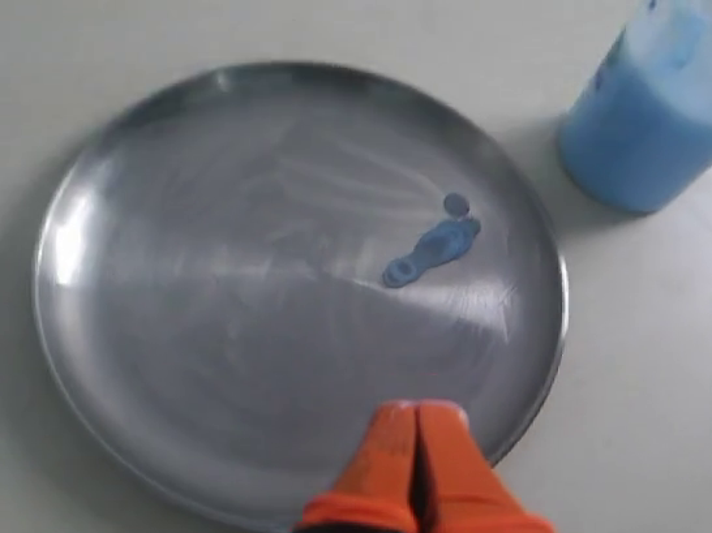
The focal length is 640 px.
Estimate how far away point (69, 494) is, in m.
0.271
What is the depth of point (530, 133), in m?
0.407
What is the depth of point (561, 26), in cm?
45.6
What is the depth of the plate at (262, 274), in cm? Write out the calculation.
Physical size: about 25.8 cm
Opposite edges: (50, 367), (542, 205)
Size in pixels = sqrt((542 - 50)^2 + (367 - 205)^2) = 518 px
Depth = focal length * physical size / size in pixels = 640 * 25.8 / 518 = 31.9 cm
